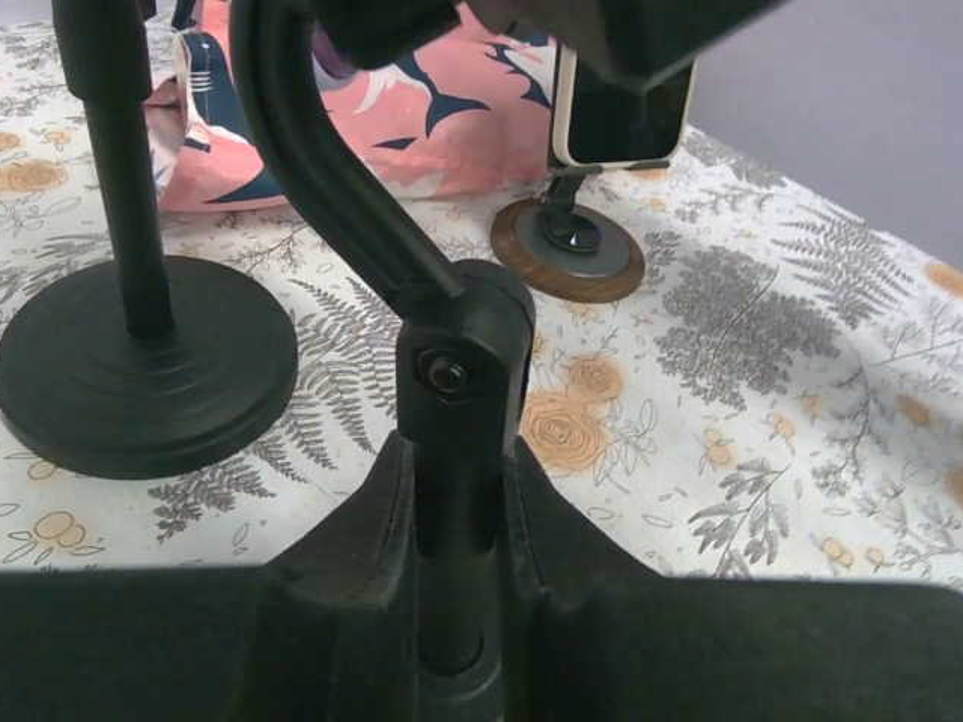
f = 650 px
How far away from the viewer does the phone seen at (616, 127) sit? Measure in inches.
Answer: 12.8 inches
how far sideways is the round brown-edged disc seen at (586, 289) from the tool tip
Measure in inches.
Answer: right 2.5 inches
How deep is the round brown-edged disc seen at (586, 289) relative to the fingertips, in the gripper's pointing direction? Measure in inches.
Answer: 7.1 inches
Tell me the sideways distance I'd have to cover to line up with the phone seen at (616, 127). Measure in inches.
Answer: right 2.9 inches
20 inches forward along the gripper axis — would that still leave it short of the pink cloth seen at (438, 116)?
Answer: no
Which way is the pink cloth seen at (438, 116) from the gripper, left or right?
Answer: left
